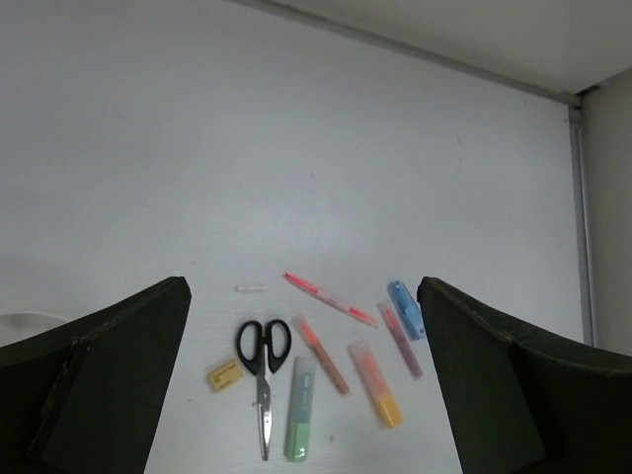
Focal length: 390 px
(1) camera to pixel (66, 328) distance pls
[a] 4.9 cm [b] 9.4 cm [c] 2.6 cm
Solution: b
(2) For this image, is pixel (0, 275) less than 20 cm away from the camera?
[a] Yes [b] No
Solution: b
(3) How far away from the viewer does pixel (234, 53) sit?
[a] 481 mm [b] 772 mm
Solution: a
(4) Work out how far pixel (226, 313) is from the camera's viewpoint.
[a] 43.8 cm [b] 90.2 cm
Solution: a
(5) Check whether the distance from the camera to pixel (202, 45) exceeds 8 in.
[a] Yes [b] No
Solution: a
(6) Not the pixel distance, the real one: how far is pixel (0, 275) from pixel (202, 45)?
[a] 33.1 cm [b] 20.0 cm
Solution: a
